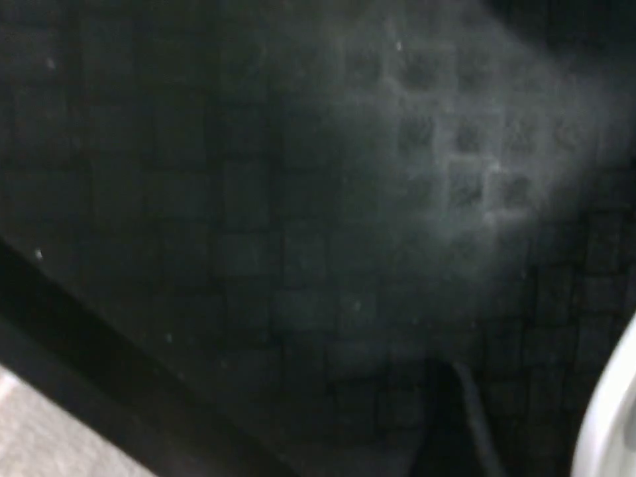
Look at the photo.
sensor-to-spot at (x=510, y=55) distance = 4.3 in
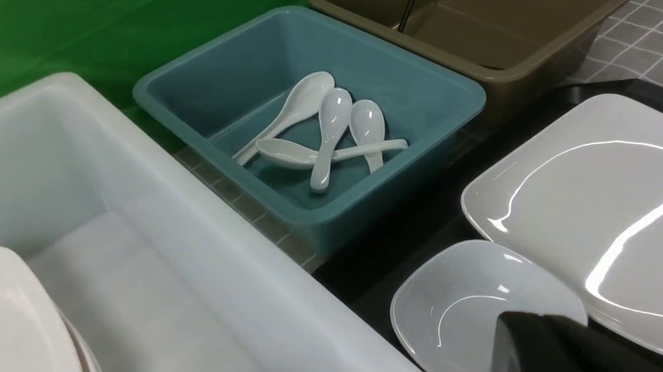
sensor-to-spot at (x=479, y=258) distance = 18.2 in
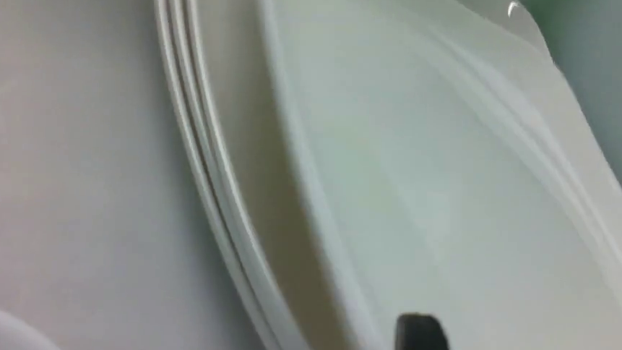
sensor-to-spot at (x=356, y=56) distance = 11.3 in
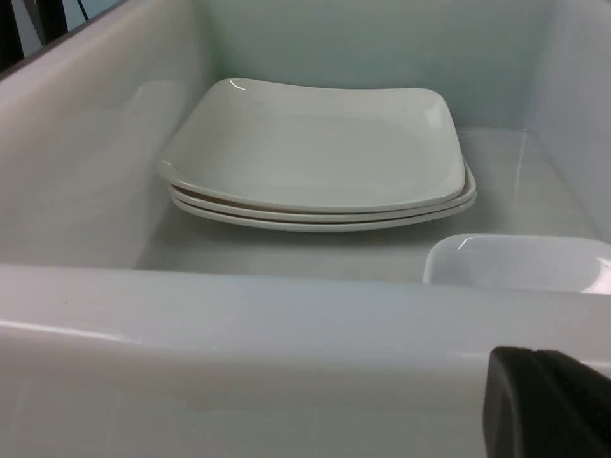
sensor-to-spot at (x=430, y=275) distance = 12.0 in
